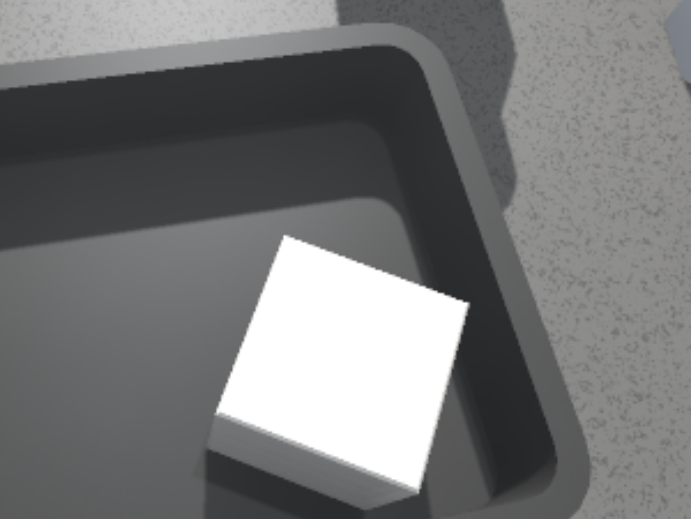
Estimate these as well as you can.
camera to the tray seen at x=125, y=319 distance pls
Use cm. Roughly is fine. 17 cm
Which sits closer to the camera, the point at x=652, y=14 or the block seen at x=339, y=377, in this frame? the block seen at x=339, y=377
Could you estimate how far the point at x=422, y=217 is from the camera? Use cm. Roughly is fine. 19 cm
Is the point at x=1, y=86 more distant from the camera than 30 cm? no
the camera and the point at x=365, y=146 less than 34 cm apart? yes
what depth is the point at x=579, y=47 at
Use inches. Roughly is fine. 9 in
